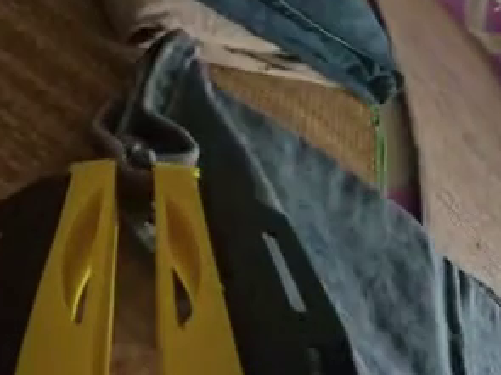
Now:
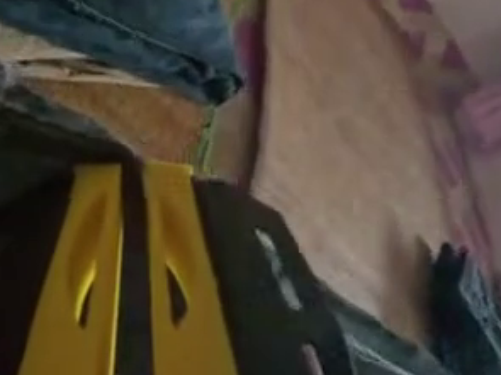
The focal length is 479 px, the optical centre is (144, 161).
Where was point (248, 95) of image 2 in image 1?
[396, 101]
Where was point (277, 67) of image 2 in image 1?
[409, 80]
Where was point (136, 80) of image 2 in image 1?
[317, 76]
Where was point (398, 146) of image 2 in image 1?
out of view
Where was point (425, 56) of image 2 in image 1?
out of view
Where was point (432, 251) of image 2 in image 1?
out of view
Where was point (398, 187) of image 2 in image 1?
out of view
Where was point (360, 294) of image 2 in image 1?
out of view
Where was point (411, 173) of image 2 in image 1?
out of view
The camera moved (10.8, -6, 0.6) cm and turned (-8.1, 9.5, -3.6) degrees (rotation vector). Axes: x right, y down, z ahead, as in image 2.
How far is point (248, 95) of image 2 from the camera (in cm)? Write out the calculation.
In image 1: (396, 101)
Lens distortion: too large to triangulate
Depth by eye ≈ 64.7 cm
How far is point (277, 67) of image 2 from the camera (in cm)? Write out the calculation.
In image 1: (409, 80)
Lens distortion: too large to triangulate
Depth by eye ≈ 74.3 cm
